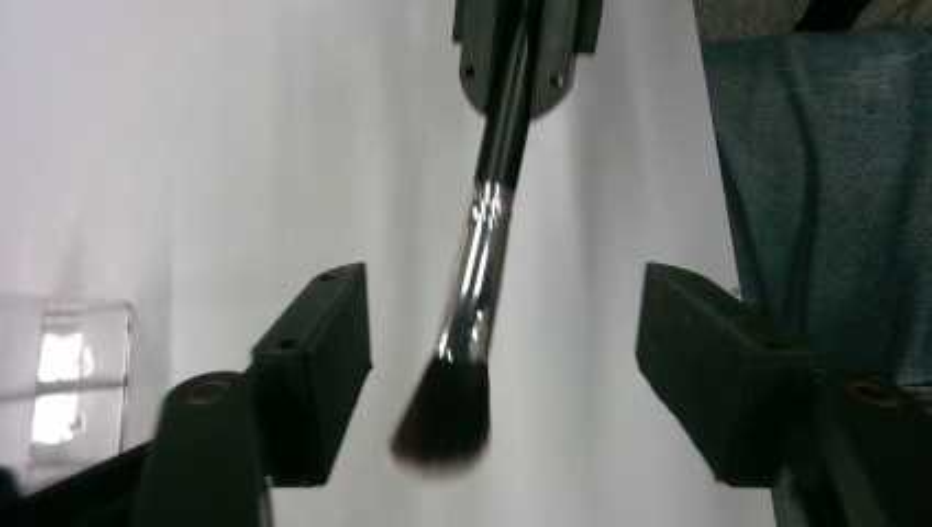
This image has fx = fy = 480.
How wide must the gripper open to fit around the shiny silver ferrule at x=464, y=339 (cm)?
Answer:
Measured across, the shiny silver ferrule at x=464, y=339 comes to 1.2 centimeters.
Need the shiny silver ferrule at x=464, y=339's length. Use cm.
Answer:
Lengthwise, the shiny silver ferrule at x=464, y=339 comes in at around 4.8 centimeters.
